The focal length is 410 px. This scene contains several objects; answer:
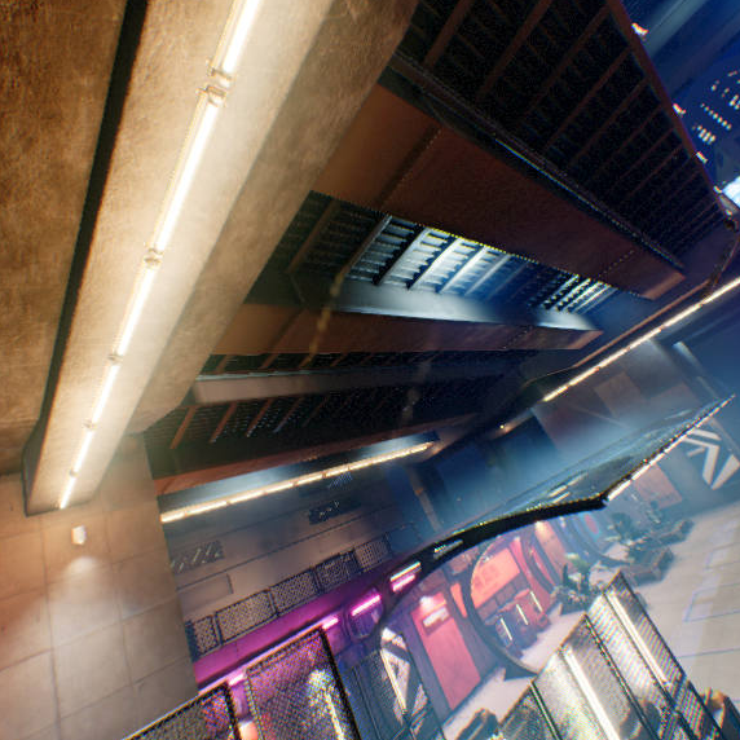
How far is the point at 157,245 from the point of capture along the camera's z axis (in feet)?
18.0

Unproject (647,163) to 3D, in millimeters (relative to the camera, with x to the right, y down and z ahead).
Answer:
(10318, -7713, 15397)

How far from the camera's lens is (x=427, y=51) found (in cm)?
781

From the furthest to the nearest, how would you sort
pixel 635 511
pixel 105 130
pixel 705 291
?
pixel 635 511, pixel 705 291, pixel 105 130

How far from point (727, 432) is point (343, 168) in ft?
126

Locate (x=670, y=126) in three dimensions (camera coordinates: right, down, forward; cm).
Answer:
(993, -809, 1364)

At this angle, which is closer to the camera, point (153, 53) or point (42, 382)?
point (153, 53)

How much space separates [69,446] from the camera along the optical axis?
905 centimetres

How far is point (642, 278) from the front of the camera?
22.0 metres

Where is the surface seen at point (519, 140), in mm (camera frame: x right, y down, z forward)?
(4053, -6266, 11144)

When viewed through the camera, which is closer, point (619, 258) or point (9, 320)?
point (9, 320)

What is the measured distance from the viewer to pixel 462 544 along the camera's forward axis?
14129mm

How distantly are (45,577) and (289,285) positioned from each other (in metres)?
9.96

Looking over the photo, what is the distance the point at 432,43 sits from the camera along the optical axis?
7.72 meters

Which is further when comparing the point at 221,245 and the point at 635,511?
the point at 635,511

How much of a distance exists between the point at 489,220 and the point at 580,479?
1223cm

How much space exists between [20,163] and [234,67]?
2.74 meters

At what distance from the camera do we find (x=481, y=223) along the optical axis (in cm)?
1106

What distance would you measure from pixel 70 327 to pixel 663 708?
13779 millimetres

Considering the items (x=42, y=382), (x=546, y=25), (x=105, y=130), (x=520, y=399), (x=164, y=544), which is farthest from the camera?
(x=520, y=399)

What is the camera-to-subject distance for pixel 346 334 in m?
13.2

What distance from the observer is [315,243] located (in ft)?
35.4

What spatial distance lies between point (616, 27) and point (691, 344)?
50600 mm
